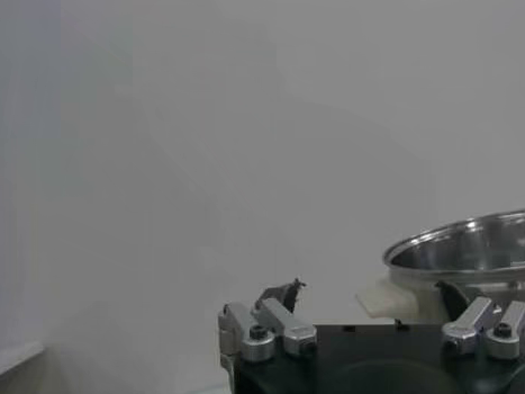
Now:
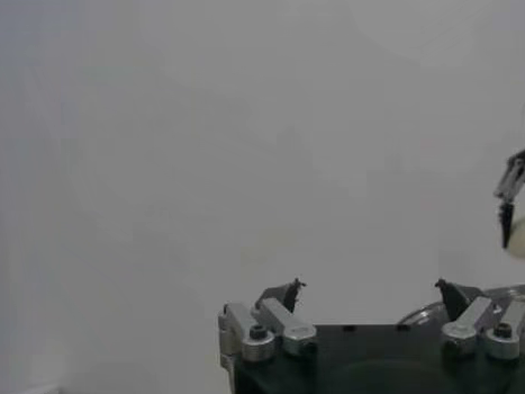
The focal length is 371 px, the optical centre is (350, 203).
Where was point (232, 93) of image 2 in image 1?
[204, 32]
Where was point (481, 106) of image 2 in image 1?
[466, 39]
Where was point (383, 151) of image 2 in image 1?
[366, 89]
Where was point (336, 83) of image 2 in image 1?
[315, 18]
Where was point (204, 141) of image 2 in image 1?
[177, 84]
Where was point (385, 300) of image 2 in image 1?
[373, 241]
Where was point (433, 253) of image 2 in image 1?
[420, 193]
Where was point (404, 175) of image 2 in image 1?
[388, 113]
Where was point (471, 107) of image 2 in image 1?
[455, 40]
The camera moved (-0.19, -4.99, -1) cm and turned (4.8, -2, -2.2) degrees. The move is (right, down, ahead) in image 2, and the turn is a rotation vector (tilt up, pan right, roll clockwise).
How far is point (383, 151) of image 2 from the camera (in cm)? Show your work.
Match in image 1: (366, 89)
Lens distortion: small
Corrected for the turn = (366, 89) rotated by (-4.8, 2, 2.2) degrees = (382, 123)
Shift in y = 123 - 151 = -28 px
Pixels from centre = 123 - 203 = -80 px
Depth = (focal length * move down - pixels from centre * move ahead) / shift = (371 * (-4.99) - (-80) * (-1)) / (-28) = (-1851.29 - 80) / (-28) = -1931.29 / (-28) = 69.0 cm
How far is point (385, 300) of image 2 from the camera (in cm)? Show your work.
Match in image 1: (373, 241)
Lens distortion: small
Corrected for the turn = (373, 241) rotated by (-4.8, 2, 2.2) degrees = (384, 274)
Shift in y = 274 - 300 = -26 px
Pixels from centre = 274 - 203 = 71 px
Depth = (focal length * move down - pixels from centre * move ahead) / shift = (371 * (-4.99) - 71 * (-1)) / (-26) = (-1851.29 - (-71)) / (-26) = -1780.29 / (-26) = 68.5 cm
